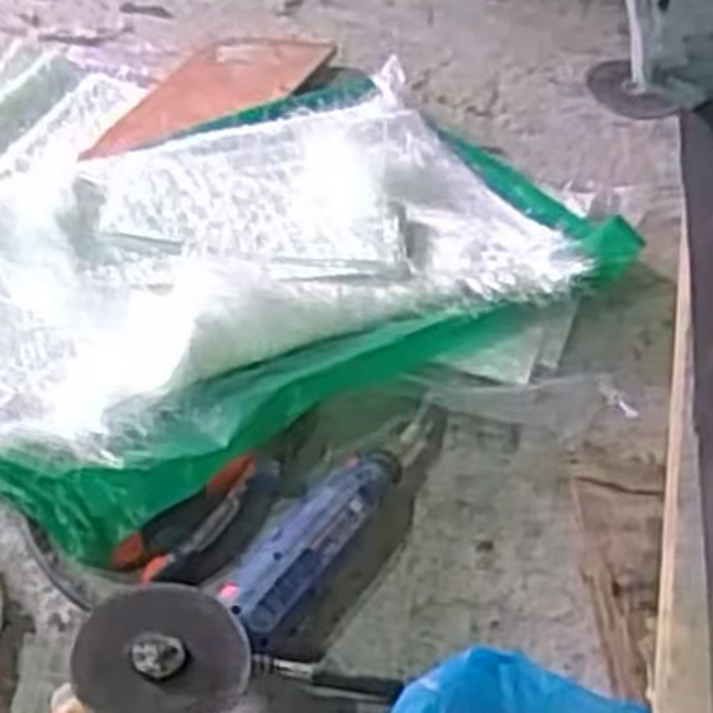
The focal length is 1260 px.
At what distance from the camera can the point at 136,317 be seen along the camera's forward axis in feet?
3.201

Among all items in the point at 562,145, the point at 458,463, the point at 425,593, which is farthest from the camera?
the point at 562,145

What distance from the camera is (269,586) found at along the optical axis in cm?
80.8

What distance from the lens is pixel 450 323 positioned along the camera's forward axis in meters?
1.012

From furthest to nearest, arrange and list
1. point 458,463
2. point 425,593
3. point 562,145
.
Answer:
1. point 562,145
2. point 458,463
3. point 425,593

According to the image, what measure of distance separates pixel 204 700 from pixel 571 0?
1.014 m

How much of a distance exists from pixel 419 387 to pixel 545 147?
0.399 m

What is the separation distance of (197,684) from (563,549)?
12.47 inches

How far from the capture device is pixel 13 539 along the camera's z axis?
0.862m

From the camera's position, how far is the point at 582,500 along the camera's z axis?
939 mm

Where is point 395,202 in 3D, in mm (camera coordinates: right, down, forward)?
(33, -132, 1122)

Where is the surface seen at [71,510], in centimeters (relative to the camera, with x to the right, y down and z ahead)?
(-19.3, 10.4, 83.6)

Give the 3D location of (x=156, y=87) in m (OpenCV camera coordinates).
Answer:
(-0.197, -0.261, 1.253)

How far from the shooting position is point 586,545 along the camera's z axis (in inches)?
35.62

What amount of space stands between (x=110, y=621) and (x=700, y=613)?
0.418m

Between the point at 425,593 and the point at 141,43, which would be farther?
the point at 141,43

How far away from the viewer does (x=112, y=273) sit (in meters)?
1.000

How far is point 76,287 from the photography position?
997 millimetres

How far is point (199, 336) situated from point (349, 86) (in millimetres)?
419

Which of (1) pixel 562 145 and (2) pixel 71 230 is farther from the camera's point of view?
(1) pixel 562 145

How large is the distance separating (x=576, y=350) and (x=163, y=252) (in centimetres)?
34.4

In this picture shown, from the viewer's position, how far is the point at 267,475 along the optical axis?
0.902 m
